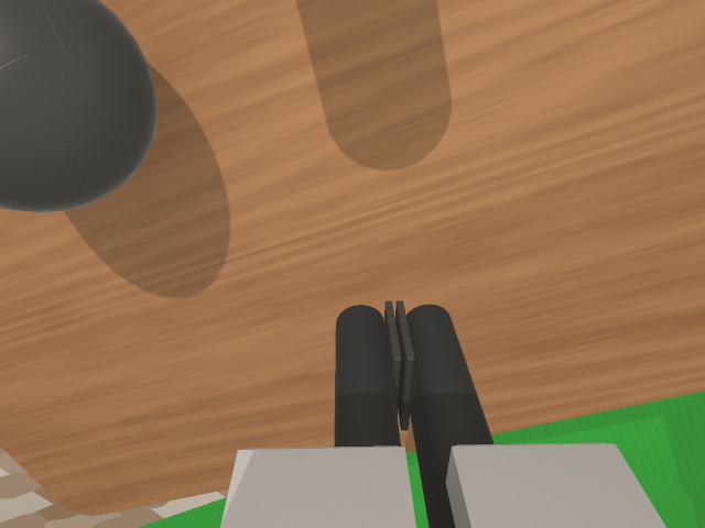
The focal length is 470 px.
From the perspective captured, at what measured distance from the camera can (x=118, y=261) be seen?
0.557 ft

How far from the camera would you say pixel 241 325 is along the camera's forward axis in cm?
18.1

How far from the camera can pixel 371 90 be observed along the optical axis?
137 millimetres

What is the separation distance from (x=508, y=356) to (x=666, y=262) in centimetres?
6.4

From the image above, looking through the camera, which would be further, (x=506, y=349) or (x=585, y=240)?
(x=506, y=349)

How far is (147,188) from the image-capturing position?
0.155 meters

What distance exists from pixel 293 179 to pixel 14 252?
4.22 inches

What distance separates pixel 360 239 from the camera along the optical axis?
16.1cm

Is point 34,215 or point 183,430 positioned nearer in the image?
point 34,215

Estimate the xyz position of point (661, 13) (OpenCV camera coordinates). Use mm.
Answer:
(82, -67, 125)

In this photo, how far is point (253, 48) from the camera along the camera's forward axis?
0.133 m

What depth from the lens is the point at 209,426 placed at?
0.689 ft

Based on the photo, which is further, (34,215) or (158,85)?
(34,215)

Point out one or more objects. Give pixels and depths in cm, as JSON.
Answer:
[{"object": "ball", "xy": [69, 103], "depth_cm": 9.6}]

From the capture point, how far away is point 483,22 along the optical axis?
0.127 m

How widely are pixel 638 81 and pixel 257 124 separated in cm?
11.1

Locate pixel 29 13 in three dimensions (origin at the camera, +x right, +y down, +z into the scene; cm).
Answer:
(-6.3, -4.9, 9.1)

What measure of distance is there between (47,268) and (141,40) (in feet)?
0.303
